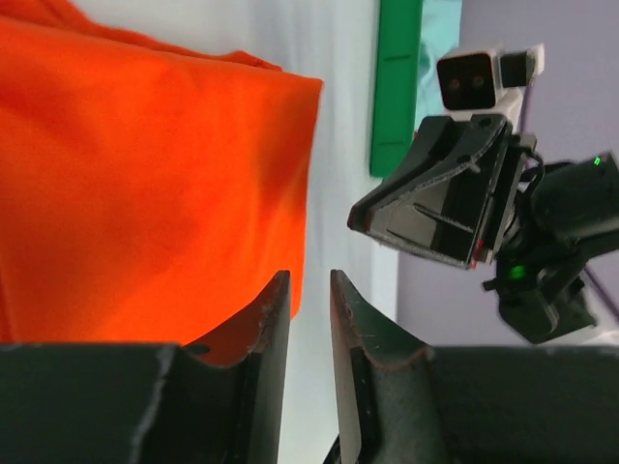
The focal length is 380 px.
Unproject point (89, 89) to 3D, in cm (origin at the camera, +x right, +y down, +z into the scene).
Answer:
(-8.3, -5.3, 14.1)

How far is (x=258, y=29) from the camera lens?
27.6 cm

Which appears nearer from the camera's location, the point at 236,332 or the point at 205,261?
the point at 236,332

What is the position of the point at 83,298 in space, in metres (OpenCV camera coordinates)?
(-0.091, 0.027, 0.150)

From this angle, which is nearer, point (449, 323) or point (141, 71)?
point (141, 71)

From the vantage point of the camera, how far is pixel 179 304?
199 millimetres

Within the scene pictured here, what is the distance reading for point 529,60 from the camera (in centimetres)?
25.1

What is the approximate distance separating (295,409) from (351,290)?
1.018ft

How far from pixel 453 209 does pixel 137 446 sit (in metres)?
0.235

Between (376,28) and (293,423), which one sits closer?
(293,423)

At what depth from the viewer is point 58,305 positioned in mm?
142

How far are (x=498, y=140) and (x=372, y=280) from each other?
412mm

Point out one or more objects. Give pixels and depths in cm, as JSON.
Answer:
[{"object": "orange cloth", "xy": [145, 174], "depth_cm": 17.2}]

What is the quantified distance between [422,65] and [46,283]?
0.615 metres

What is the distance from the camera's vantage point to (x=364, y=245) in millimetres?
562

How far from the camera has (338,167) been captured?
443mm

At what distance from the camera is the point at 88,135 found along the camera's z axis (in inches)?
5.67

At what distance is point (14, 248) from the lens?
0.126m
